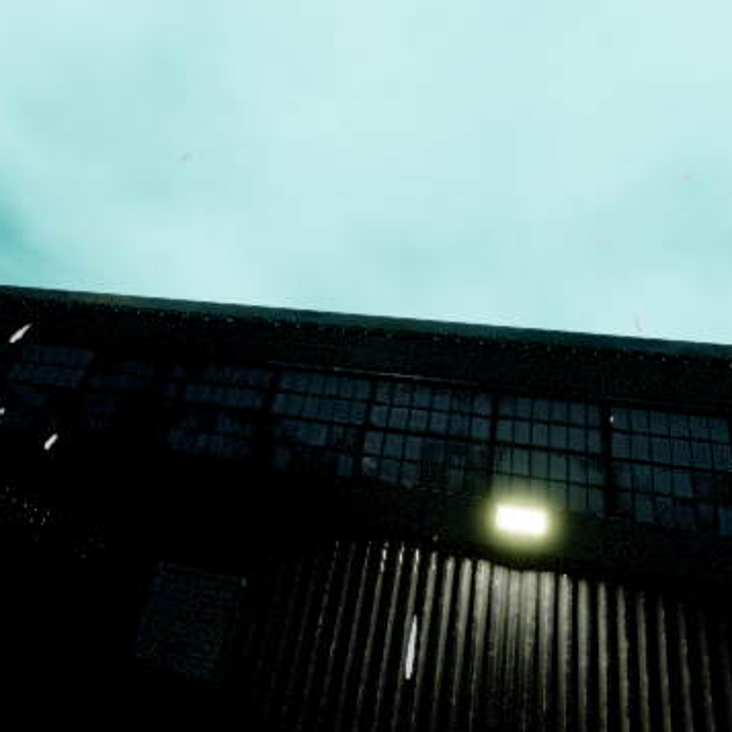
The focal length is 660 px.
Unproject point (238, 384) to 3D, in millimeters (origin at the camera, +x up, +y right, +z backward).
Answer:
(-241, -1648, -8325)

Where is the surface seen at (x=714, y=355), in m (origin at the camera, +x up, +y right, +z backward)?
(0.11, 3.83, -7.83)

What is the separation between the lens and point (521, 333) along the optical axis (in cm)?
815

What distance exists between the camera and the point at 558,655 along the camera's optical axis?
6224 millimetres

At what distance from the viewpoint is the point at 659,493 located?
7230 mm

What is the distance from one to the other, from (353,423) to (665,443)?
11.1 feet

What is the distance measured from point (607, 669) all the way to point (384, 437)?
315cm

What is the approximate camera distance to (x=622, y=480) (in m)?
7.33

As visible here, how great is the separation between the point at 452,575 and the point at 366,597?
89cm

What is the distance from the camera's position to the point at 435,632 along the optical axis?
6368 millimetres

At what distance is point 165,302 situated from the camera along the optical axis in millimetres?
8832

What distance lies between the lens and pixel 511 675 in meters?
6.13

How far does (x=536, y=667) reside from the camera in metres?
6.17

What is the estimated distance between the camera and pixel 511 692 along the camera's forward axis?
19.9 feet

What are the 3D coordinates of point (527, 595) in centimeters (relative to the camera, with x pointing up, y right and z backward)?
(-222, 154, -654)

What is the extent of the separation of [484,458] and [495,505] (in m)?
0.64
